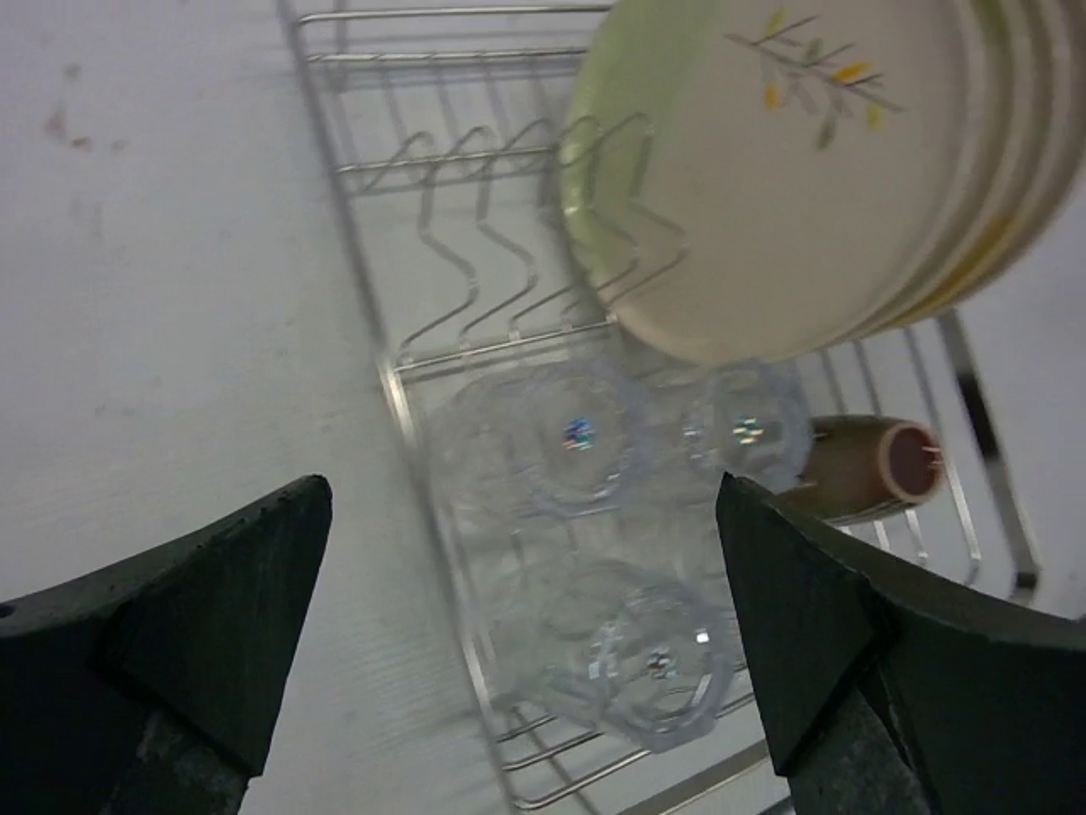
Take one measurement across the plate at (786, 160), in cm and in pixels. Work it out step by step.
Actual size ≈ 21.7 cm
Edges: (560, 181), (990, 181)
Apparent size = 990 - 560 = 430 px
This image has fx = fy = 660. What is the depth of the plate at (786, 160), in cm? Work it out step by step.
Distance from the camera = focal length * actual size / apparent size = 660 * 21.7 / 430 = 33.3 cm
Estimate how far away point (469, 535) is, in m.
0.356
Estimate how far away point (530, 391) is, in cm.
26.8
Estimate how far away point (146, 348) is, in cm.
31.8
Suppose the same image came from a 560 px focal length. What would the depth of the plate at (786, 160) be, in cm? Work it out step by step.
Distance from the camera = focal length * actual size / apparent size = 560 * 21.7 / 430 = 28.3 cm
